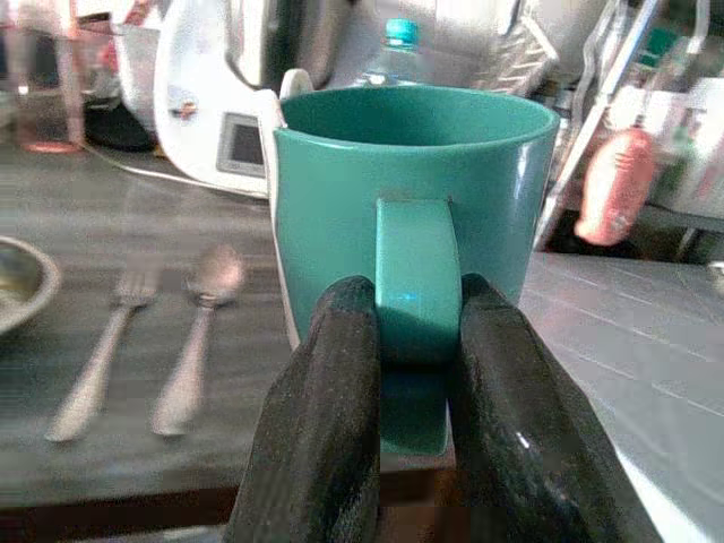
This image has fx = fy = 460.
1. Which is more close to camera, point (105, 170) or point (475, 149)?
point (475, 149)
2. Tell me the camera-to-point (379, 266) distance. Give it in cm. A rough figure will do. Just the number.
8
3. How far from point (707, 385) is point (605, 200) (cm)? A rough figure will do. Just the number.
25
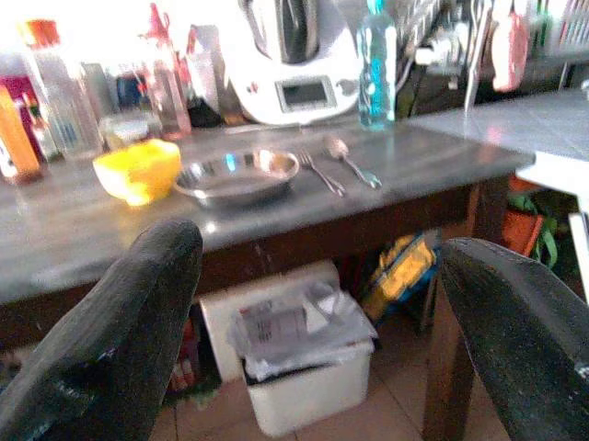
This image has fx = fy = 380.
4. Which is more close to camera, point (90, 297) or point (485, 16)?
point (90, 297)
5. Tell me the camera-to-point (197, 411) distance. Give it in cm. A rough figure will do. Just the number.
102
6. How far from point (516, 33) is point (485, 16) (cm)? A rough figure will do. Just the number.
7
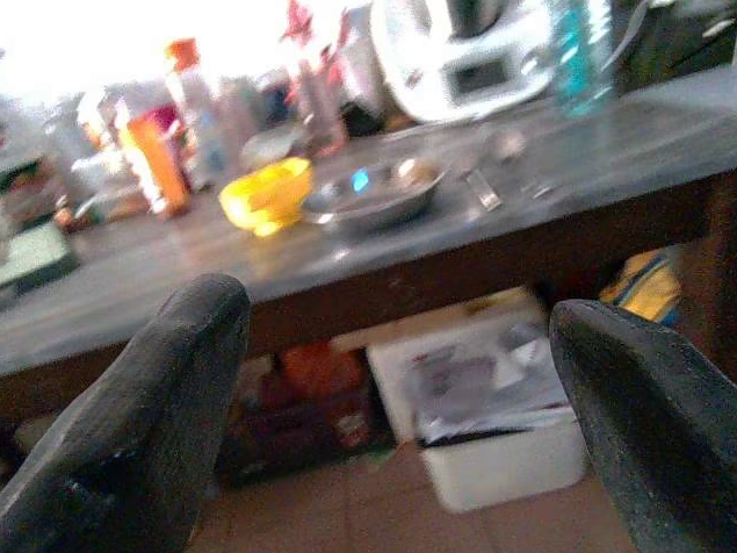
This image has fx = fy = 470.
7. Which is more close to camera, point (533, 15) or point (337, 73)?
point (533, 15)
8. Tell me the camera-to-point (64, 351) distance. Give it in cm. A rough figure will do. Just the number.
45
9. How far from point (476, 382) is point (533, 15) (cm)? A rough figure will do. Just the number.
65
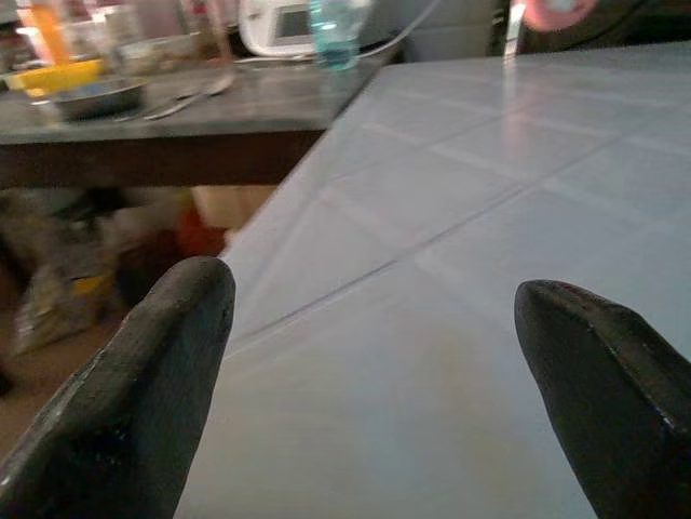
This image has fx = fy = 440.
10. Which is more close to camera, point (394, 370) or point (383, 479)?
point (383, 479)
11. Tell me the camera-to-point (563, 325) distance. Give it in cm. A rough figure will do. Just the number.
8
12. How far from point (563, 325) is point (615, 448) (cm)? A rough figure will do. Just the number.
2
